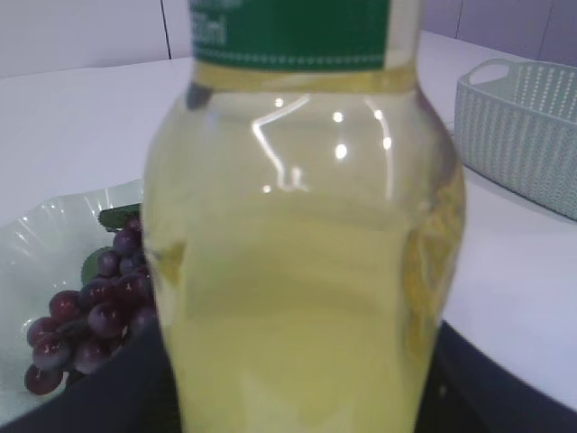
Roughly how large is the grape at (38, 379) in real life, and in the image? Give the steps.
Physical span: about 1.9 cm
Opposite edges: (24, 377), (59, 384)
Span in the image = sqrt((59 - 24)^2 + (384 - 377)^2) = 36 px
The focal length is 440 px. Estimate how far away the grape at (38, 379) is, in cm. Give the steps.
Depth = focal length * physical span / span in the image = 440 * 1.9 / 36 = 23.2 cm
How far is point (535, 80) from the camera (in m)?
0.52
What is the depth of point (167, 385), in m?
0.08
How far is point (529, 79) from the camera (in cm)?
51.8
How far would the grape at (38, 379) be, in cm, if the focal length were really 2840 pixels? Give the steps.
Depth = focal length * physical span / span in the image = 2840 * 1.9 / 36 = 149.9 cm
